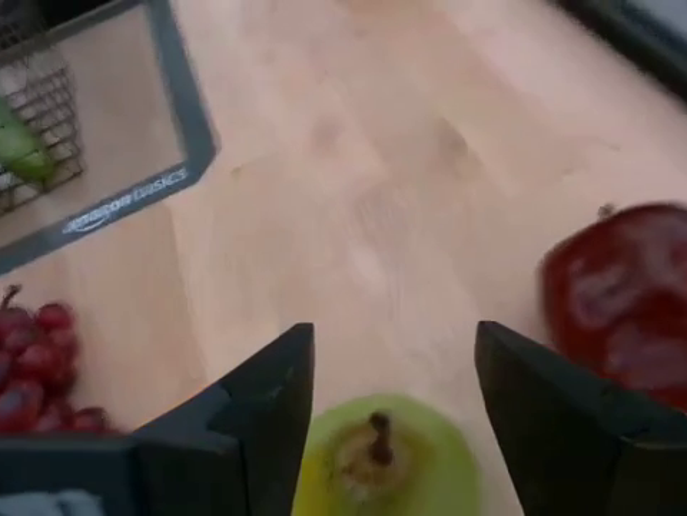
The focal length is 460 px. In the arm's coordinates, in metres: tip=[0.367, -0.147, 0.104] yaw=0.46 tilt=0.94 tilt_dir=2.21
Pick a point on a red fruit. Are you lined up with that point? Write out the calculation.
Red fruit: pixel (657, 316)
Going straight down, the gripper lands at: (434, 434)
Offset right in the image ≈ 0.075 m
Offset up in the image ≈ 0.018 m
Image right, in the arm's axes = (cos(yaw), sin(yaw)) = (cos(0.46), sin(0.46)) = (0.896, 0.444)
Image up, in the arm's axes = (-sin(yaw), cos(yaw)) = (-0.444, 0.896)
Move = offset right × image right + offset up × image up = 0.075 × (0.896, 0.444) + 0.018 × (-0.444, 0.896) = (0.059, 0.049) m
Target = tip + move = (0.367, -0.147) + (0.059, 0.049) = (0.426, -0.098) m
Length of the move = √(0.059² + 0.049²) = 0.077 m
Lined up (within 0.02 m)? 0.077 ≥ 0.02, so no
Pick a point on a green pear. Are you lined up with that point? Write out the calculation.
Green pear: pixel (382, 457)
Going straight down, the gripper lands at: (434, 434)
Offset right in the image ≈ -0.022 m
Offset up in the image ≈ -0.010 m
Image right, in the arm's axes = (cos(yaw), sin(yaw)) = (cos(0.46), sin(0.46)) = (0.896, 0.444)
Image up, in the arm's axes = (-sin(yaw), cos(yaw)) = (-0.444, 0.896)
Move = offset right × image right + offset up × image up = -0.022 × (0.896, 0.444) + (-0.010) × (-0.444, 0.896) = (-0.015, -0.019) m
Target = tip + move = (0.367, -0.147) + (-0.015, -0.019) = (0.352, -0.166) m
Length of the move = √((-0.015)² + (-0.019)²) = 0.024 m
Lined up (within 0.02 m)? 0.024 ≥ 0.02, so no
